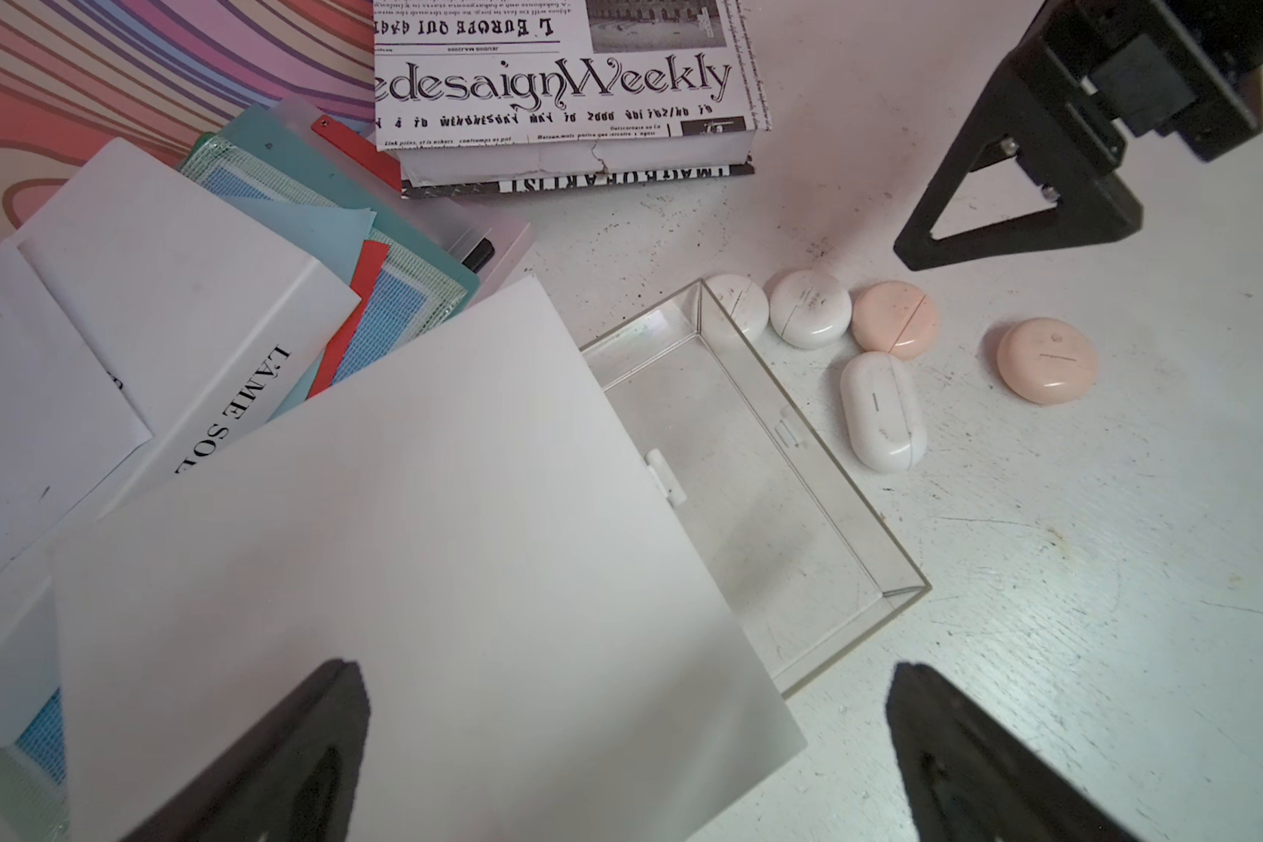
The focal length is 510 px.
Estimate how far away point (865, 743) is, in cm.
23.8
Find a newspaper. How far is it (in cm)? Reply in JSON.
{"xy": [519, 51], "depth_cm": 33.3}
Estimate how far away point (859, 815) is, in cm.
22.8
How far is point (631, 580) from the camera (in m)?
0.136
